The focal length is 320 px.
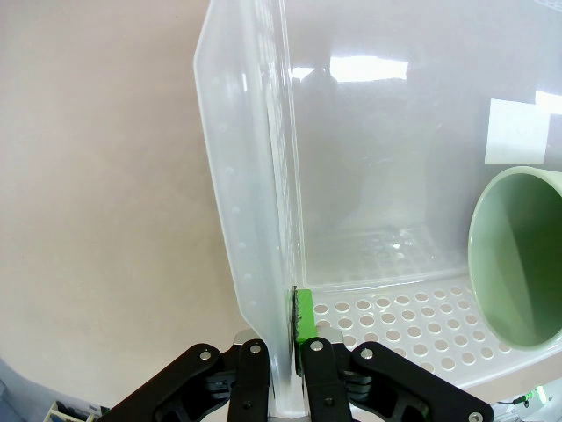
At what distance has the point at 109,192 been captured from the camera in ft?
0.565

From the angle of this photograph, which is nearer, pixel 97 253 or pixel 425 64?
pixel 425 64

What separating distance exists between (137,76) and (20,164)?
0.379ft

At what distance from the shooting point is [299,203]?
0.172 m

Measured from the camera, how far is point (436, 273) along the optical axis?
0.190 meters

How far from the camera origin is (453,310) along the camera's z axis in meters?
0.166

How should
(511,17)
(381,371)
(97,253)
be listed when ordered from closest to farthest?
(381,371) → (511,17) → (97,253)

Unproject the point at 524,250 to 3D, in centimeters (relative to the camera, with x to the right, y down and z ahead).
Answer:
(16.2, 2.3, 16.6)

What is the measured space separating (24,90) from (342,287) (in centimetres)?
24.3

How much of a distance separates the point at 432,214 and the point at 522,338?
90 mm

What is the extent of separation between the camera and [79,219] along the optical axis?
182 millimetres

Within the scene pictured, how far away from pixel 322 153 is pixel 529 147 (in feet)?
0.435

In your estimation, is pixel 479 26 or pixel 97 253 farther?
pixel 97 253

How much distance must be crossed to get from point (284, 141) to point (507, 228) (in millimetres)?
149

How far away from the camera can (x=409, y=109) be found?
0.478 ft

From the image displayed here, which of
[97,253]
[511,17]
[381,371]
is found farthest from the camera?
[97,253]

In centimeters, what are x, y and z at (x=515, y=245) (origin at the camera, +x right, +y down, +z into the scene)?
(15.4, 2.0, 16.8)

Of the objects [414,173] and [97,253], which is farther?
[97,253]

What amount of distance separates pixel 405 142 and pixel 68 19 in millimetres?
199

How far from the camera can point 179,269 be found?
193mm

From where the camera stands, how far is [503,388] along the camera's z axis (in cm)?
25.3

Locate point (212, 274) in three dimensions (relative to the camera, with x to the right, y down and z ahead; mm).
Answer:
(-43, 37, 193)

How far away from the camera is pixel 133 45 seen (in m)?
0.135
